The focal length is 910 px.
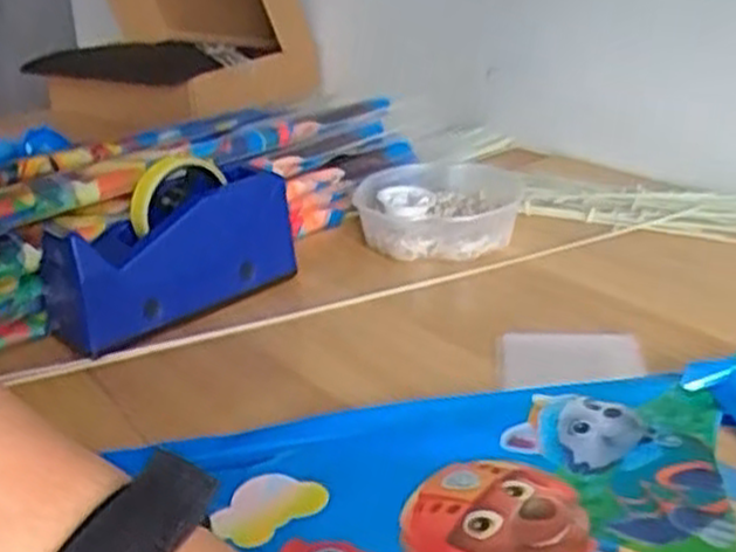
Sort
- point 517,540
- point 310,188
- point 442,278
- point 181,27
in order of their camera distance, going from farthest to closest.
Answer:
point 181,27 > point 310,188 > point 442,278 > point 517,540

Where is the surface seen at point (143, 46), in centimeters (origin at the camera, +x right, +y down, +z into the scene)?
(-41.9, -42.8, 169.1)

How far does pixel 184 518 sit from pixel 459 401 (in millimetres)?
386

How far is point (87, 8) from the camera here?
5.880 ft

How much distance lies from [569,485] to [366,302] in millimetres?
293

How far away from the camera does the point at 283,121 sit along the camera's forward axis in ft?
3.182

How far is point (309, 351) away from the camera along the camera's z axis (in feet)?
2.316

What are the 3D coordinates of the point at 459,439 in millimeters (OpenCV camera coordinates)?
(56, 100, 563)

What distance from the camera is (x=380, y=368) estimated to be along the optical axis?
2.180 feet

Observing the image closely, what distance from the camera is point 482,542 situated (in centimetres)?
47.6

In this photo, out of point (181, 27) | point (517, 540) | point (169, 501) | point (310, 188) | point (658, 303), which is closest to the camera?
point (169, 501)

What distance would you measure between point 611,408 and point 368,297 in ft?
0.854

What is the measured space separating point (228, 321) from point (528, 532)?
0.351 metres

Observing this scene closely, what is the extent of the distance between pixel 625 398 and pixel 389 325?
21.1 cm

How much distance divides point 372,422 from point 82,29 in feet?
4.902

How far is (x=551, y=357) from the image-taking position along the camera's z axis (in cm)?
68.1

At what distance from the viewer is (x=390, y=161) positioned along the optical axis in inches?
39.15

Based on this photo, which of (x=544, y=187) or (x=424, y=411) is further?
(x=544, y=187)

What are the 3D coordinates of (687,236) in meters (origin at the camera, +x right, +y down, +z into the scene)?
(0.291, -0.036, 0.840)

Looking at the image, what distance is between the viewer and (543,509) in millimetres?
499

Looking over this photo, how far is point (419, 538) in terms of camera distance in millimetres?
487

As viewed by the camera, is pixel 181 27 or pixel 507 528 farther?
pixel 181 27

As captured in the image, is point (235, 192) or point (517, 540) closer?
point (517, 540)
